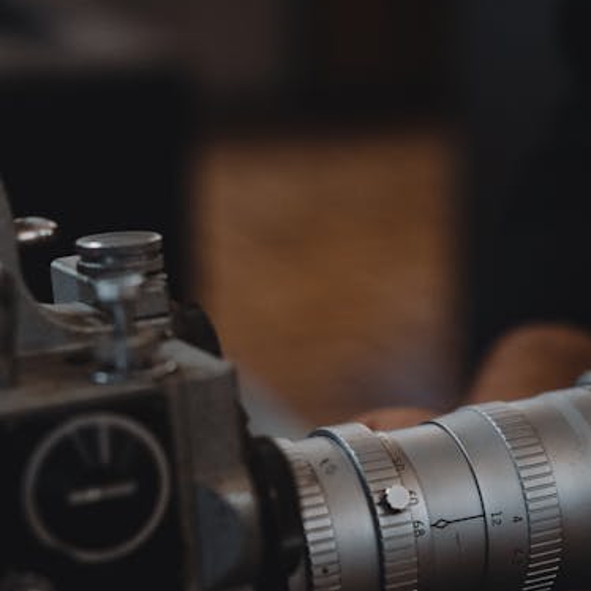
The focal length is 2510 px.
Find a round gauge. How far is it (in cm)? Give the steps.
Position in the image: (97, 487)
Endpoints: (51, 545), (143, 425)
Size in the image = √((143 − 51)² + (545 − 425)²) = 151 px
Actual size ≈ 3.7 cm
Depth = focal length × actual size ÷ size in the image = 2510 × 3.7 ÷ 151 = 61.5 cm
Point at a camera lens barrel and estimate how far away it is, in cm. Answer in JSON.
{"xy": [495, 508], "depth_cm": 71.1}
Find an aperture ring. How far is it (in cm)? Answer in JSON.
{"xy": [386, 527], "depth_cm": 69.8}
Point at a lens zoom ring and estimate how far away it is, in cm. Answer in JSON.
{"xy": [318, 557], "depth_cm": 69.1}
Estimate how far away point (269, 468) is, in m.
0.673
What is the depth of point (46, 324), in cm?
64.1
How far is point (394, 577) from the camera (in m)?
0.702
